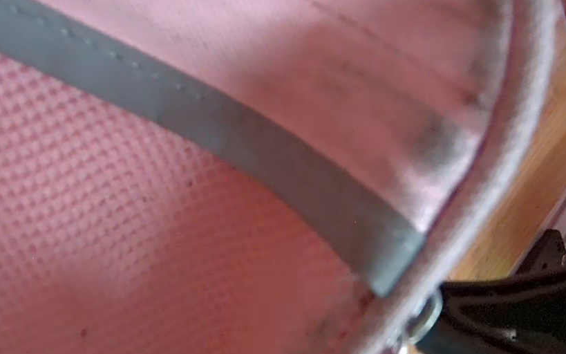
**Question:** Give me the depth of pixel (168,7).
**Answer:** 2.7 in

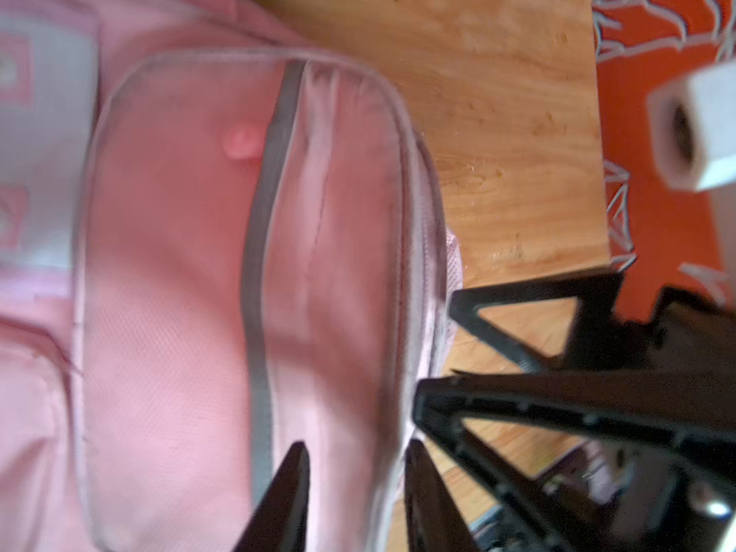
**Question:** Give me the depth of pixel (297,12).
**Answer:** 11.2 in

